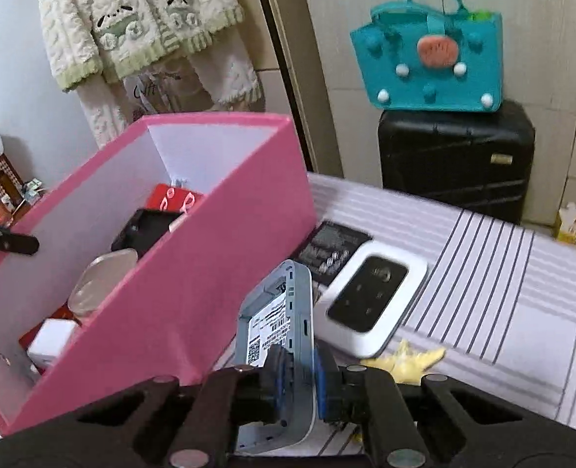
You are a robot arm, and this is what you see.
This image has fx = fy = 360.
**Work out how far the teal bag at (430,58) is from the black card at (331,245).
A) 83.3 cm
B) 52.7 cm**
B) 52.7 cm

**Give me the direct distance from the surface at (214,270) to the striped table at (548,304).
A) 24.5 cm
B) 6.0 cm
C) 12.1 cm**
A) 24.5 cm

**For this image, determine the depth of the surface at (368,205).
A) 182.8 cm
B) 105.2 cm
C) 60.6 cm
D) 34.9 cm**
D) 34.9 cm

